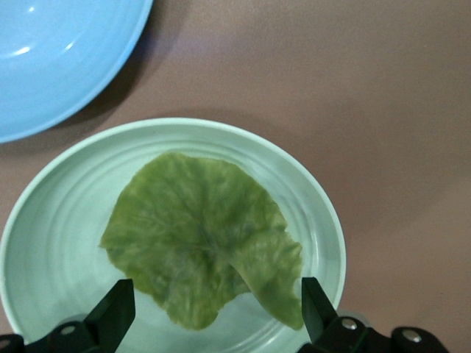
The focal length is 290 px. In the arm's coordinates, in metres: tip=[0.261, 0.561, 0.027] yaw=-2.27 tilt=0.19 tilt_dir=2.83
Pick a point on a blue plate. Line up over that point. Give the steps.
Blue plate: at (64, 49)
Spot straight below the gripper: (218, 266)
Error right in the image ≈ -0.072 m
Error up in the image ≈ 0.126 m
Image right, in the arm's axes = (cos(yaw), sin(yaw)) = (cos(-2.27), sin(-2.27)) = (-0.644, -0.765)
Image up, in the arm's axes = (-sin(yaw), cos(yaw)) = (0.765, -0.644)
Move = error right × image right + error up × image up = -0.072 × (-0.644, -0.765) + 0.126 × (0.765, -0.644) = (0.143, -0.026) m
Goal = tip + move = (0.261, 0.561) + (0.143, -0.026) = (0.404, 0.535) m
Length of the move = √(0.143² + (-0.026)²) = 0.145 m
Lined up before moving (within 0.02 m)? 0.145 ≥ 0.02, so no
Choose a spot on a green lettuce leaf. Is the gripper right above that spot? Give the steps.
Green lettuce leaf: at (195, 231)
Spot straight below the gripper: (218, 266)
Error right in the image ≈ -0.012 m
Error up in the image ≈ 0.027 m
Image right, in the arm's axes = (cos(yaw), sin(yaw)) = (cos(-2.27), sin(-2.27)) = (-0.644, -0.765)
Image up, in the arm's axes = (-sin(yaw), cos(yaw)) = (0.765, -0.644)
Move = error right × image right + error up × image up = -0.012 × (-0.644, -0.765) + 0.027 × (0.765, -0.644) = (0.028, -0.008) m
Goal = tip + move = (0.261, 0.561) + (0.028, -0.008) = (0.289, 0.553) m
Length of the move = √(0.028² + (-0.008)²) = 0.029 m
Lined up (within 0.02 m)? 0.029 ≥ 0.02, so no
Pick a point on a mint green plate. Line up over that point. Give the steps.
Mint green plate: at (57, 273)
Spot straight below the gripper: (218, 266)
Error right in the image ≈ -0.099 m
Error up in the image ≈ -0.001 m
Image right, in the arm's axes = (cos(yaw), sin(yaw)) = (cos(-2.27), sin(-2.27)) = (-0.644, -0.765)
Image up, in the arm's axes = (-sin(yaw), cos(yaw)) = (0.765, -0.644)
Move = error right × image right + error up × image up = -0.099 × (-0.644, -0.765) + (-0.001) × (0.765, -0.644) = (0.063, 0.076) m
Goal = tip + move = (0.261, 0.561) + (0.063, 0.076) = (0.324, 0.637) m
Length of the move = √(0.063² + 0.076²) = 0.099 m
Lined up before moving (within 0.02 m)? 0.099 ≥ 0.02, so no
